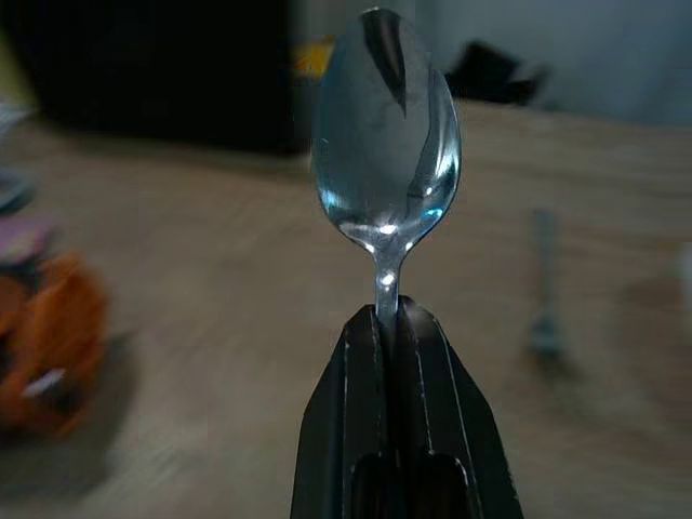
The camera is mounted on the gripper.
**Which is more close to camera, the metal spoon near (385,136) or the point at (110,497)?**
metal spoon near (385,136)

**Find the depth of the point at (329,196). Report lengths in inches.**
4.8

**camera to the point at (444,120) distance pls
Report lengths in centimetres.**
11.7

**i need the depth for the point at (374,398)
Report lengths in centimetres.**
7.2

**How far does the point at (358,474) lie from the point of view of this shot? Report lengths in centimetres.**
6.2

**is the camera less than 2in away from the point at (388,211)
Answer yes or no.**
No.

